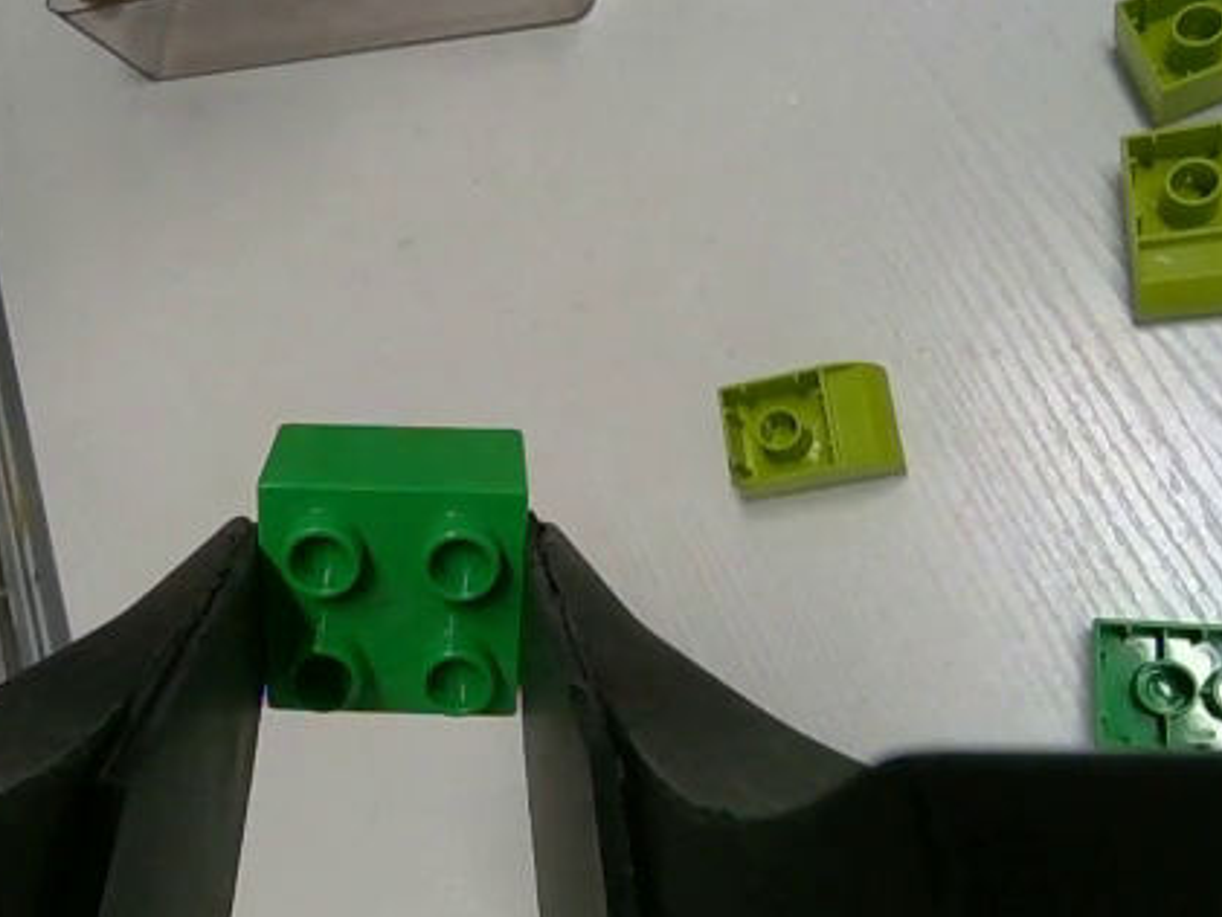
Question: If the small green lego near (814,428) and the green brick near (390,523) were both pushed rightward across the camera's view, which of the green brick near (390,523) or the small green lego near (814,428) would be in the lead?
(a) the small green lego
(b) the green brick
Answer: (a) the small green lego

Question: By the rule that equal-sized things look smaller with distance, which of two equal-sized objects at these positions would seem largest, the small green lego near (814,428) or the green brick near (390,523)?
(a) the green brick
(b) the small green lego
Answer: (a) the green brick

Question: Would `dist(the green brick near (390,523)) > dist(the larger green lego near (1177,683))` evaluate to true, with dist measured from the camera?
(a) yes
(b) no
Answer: (b) no

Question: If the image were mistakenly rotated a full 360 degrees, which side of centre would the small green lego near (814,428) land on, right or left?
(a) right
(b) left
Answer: (a) right

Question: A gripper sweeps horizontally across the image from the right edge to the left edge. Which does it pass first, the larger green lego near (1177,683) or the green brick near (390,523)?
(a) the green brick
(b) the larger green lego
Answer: (b) the larger green lego

